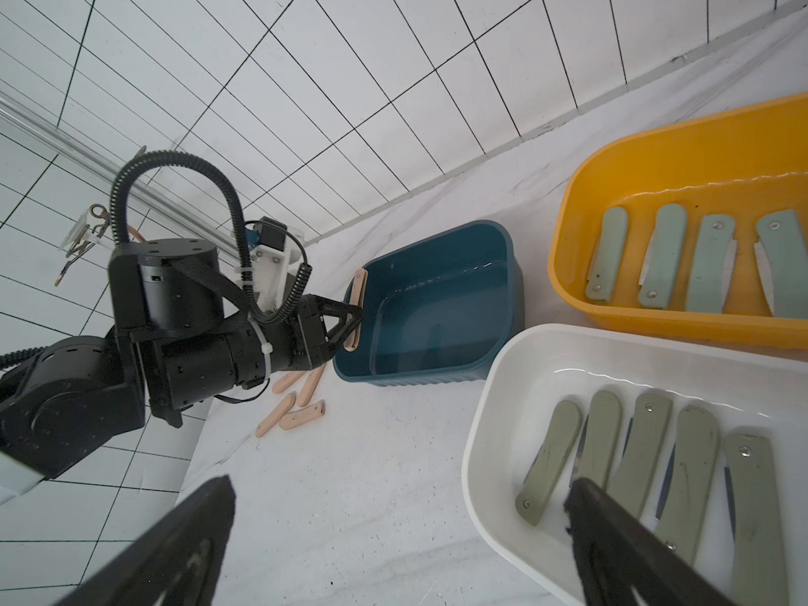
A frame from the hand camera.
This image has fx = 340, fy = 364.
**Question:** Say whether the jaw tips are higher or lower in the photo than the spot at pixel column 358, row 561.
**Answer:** higher

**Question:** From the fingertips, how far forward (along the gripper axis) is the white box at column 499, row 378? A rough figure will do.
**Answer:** 0.17 m

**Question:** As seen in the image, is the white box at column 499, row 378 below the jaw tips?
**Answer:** no

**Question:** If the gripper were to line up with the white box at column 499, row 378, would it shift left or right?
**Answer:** right

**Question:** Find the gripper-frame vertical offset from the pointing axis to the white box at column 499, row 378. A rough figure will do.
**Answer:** down: 0.10 m

